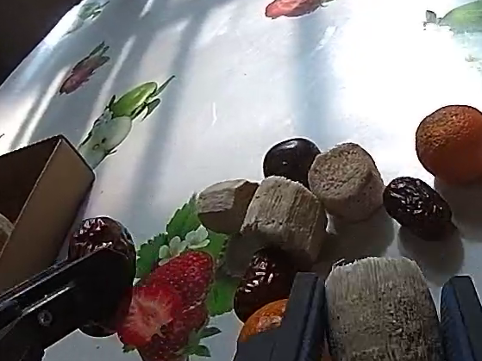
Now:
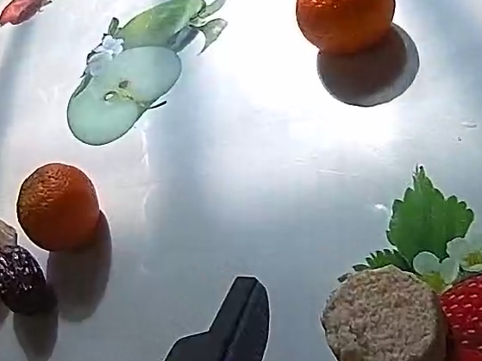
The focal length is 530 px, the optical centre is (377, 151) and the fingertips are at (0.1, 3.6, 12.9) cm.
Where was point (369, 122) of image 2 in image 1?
out of view
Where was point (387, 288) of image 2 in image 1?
out of view
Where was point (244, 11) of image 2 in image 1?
out of view
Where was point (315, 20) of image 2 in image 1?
out of view
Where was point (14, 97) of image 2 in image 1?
[327, 72]
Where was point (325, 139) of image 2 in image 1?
out of view
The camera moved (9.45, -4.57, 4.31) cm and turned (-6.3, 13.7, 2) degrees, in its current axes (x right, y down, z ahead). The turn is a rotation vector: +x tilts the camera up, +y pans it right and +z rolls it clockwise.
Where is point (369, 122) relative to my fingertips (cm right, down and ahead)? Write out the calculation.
Same point in image 1: out of view, so can't triangulate
Estimated depth ≈ 17.3 cm
Right of the camera = (x − centre x) × depth ÷ focal length = (369 − 377) × 17.3 ÷ 530 = -0.3 cm
Down from the camera = (y − centre y) × depth ÷ focal length = (122 − 151) × 17.3 ÷ 530 = -0.9 cm
From the fingertips = (right, down, depth) − fingertips = (-0.3, -0.9, 17.3) − (0.1, 3.6, 12.9) = (-0.4, -4.5, 4.4) cm
Would the fingertips close on that exact spot? no
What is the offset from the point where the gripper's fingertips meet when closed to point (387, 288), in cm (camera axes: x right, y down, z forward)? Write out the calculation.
Same point in image 1: out of view, so can't triangulate
Estimated depth ≈ 12.0 cm
Right of the camera = (x − centre x) × depth ÷ focal length = (387 − 377) × 12.0 ÷ 530 = 0.2 cm
Down from the camera = (y − centre y) × depth ÷ focal length = (288 − 151) × 12.0 ÷ 530 = 3.1 cm
From the fingertips = (right, down, depth) − fingertips = (0.2, 3.1, 12.0) − (0.1, 3.6, 12.9) = (0.1, -0.5, -0.9) cm
Would the fingertips close on that exact spot? yes
